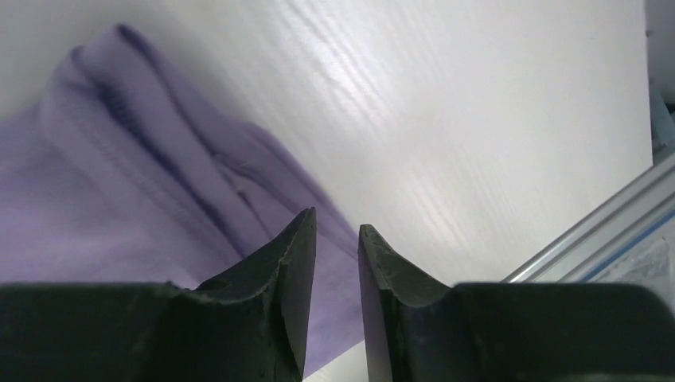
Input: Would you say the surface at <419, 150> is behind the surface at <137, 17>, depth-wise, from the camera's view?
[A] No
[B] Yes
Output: [B] Yes
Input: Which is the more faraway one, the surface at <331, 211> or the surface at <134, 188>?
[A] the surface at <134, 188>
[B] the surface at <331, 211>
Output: [B] the surface at <331, 211>
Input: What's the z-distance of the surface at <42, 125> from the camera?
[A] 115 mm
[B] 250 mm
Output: [A] 115 mm
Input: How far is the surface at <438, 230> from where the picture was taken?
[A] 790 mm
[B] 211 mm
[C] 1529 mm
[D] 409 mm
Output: [B] 211 mm
